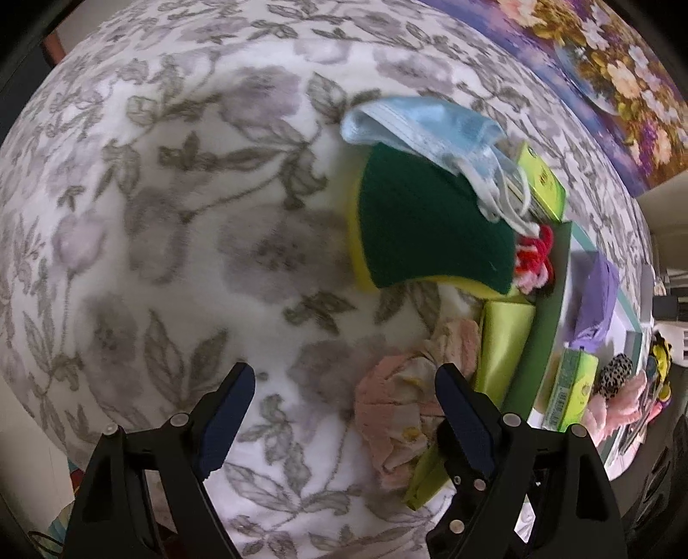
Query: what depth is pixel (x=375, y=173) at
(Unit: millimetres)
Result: 116
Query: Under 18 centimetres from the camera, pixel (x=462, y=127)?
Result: Yes
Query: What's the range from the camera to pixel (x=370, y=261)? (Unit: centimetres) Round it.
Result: 12
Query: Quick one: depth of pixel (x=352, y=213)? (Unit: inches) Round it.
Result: 5
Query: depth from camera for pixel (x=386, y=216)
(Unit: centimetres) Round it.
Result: 12
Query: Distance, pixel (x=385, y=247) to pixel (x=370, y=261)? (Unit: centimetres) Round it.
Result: 1
